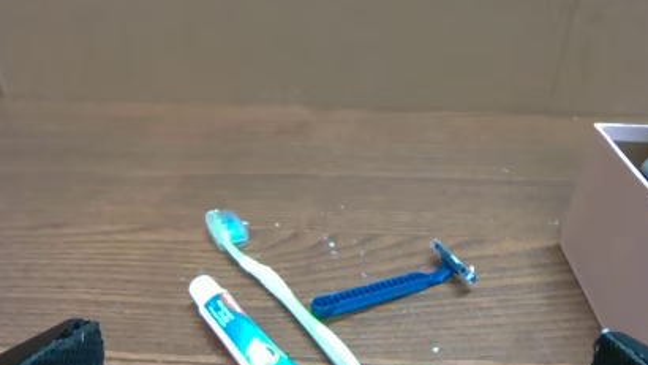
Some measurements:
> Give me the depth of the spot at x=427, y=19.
0.557 m
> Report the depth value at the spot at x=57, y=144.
0.534 m
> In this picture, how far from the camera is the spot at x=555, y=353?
0.303 m
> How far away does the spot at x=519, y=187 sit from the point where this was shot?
0.463 m
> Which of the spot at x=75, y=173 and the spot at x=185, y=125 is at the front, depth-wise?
The spot at x=75, y=173
